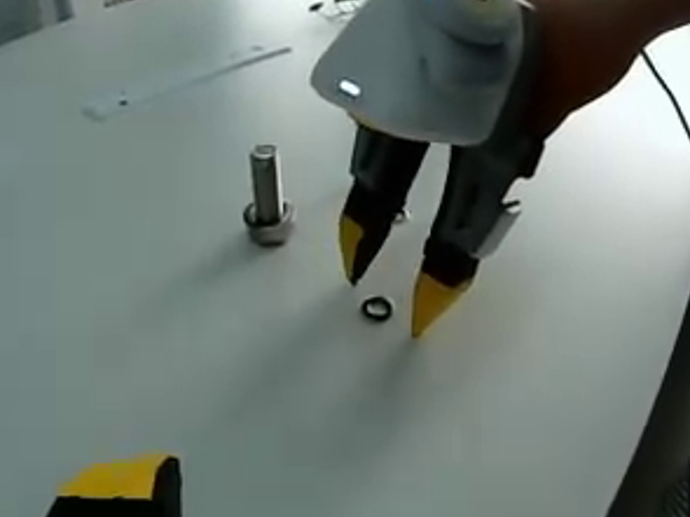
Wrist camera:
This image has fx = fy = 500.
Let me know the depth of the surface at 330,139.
460 mm

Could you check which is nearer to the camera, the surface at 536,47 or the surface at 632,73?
the surface at 536,47

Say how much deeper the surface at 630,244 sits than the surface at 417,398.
100 mm

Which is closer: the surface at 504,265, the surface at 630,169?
the surface at 504,265

